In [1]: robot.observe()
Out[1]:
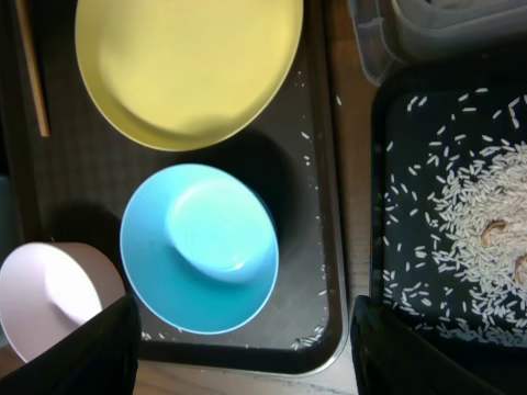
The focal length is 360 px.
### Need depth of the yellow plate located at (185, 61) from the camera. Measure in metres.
0.272m

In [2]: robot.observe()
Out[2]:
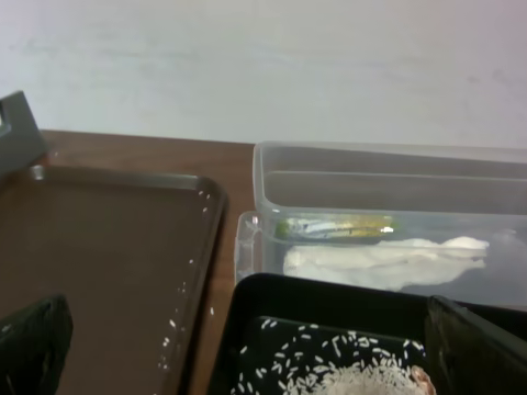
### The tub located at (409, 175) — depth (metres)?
0.387m

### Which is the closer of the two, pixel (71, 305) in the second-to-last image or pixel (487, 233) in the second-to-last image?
pixel (487, 233) in the second-to-last image

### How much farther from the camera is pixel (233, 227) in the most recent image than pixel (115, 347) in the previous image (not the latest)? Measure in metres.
0.328m

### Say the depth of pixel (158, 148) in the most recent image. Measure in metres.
0.578m

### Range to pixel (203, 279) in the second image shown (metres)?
0.325m

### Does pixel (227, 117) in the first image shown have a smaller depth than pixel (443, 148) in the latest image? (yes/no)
yes

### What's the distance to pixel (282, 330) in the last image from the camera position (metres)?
0.289m

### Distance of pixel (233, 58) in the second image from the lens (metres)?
0.547m

